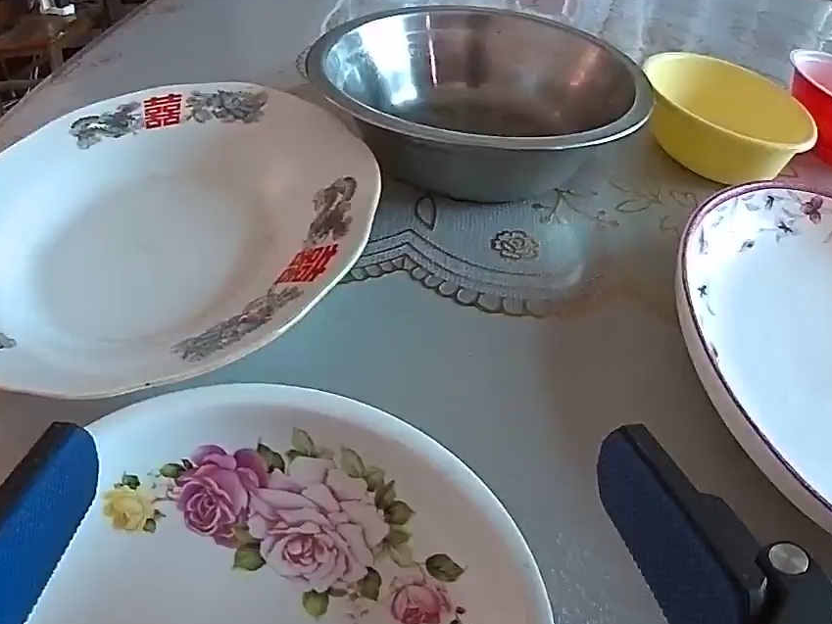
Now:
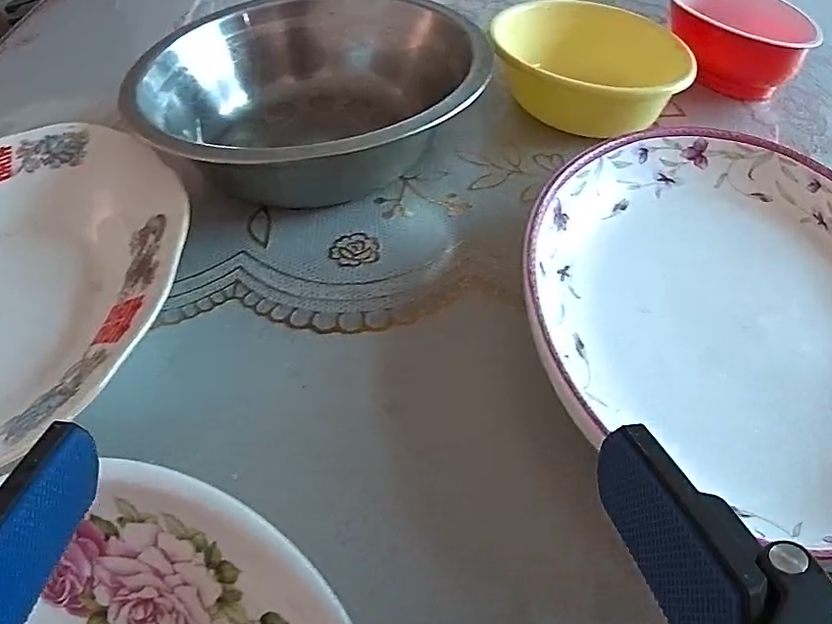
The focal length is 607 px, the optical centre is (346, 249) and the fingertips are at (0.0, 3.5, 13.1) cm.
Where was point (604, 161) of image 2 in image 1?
[738, 201]
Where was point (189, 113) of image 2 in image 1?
[368, 94]
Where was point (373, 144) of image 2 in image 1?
[554, 147]
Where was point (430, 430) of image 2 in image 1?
[585, 411]
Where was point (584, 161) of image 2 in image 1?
[723, 197]
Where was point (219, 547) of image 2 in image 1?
[395, 487]
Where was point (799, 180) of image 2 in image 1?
out of view
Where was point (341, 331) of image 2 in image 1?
[505, 313]
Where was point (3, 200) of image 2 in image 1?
[167, 144]
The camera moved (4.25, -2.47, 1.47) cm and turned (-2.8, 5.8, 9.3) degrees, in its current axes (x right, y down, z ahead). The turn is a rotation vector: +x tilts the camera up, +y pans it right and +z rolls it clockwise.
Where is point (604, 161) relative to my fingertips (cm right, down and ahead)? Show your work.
Same point in image 1: (738, 201)
Lens distortion: too large to triangulate
Depth by eye ≈ 24.3 cm
Right of the camera ≈ 11.1 cm
Down from the camera ≈ -3.8 cm
From the fingertips = (right, down, depth) − fingertips = (11.1, -3.8, 24.3) − (0.0, 3.5, 13.1) = (11.1, -7.3, 11.2) cm
Is that point where the fingertips would close? no
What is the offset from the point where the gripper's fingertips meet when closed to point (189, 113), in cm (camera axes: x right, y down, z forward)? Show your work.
Same point in image 1: (368, 94)
Lens distortion: small
Corrected for the turn = (368, 94) rotated by (2.8, -5.8, -9.3) degrees = (278, 65)
Shift in x = 278 − 189 = 89 px
Pixels from centre = 278 − 346 = -68 px
Depth = (focal length × move right − pixels from centre × move ahead) ÷ shift = (607 × 4.25 − (-68) × 1.47) ÷ 89 = (2579.75 − (-99.96)) ÷ 89 = 2679.71 ÷ 89 = 30.1 cm
Right of the camera ≈ -8.1 cm
Down from the camera ≈ -7.1 cm
From the fingertips = (right, down, depth) − fingertips = (-8.1, -7.1, 30.1) − (0.0, 3.5, 13.1) = (-8.1, -10.6, 17.0) cm
Is that point where the fingertips would close? no
